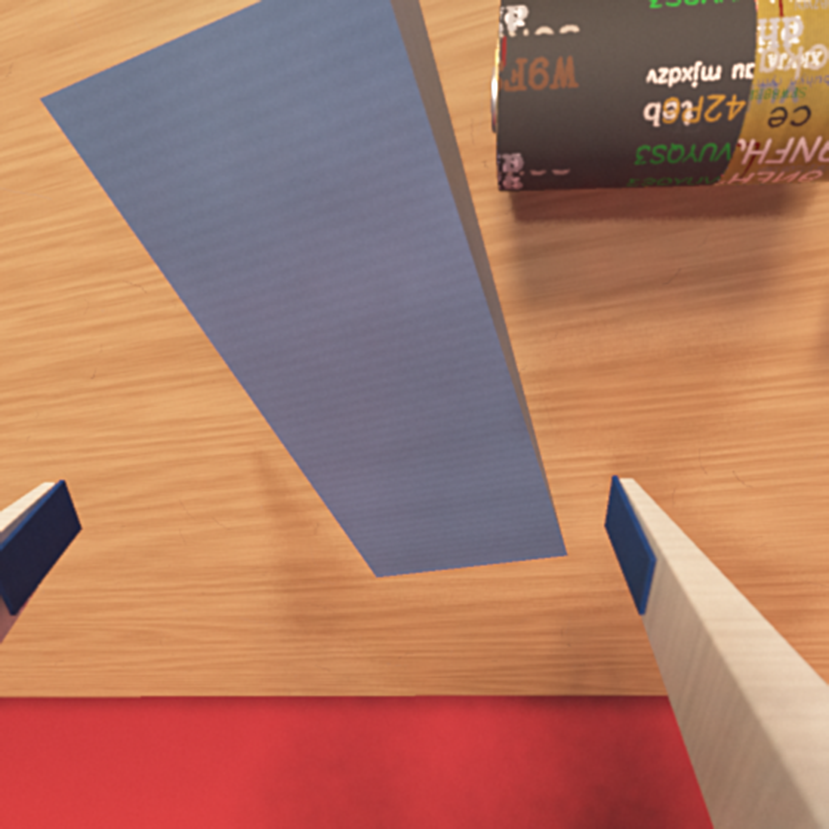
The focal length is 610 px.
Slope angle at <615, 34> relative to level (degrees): 36 deg
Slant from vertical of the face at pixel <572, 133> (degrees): 75 deg
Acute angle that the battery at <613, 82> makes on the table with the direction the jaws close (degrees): 2 deg
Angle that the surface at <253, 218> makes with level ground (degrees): 12 deg
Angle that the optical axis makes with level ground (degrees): 56 deg
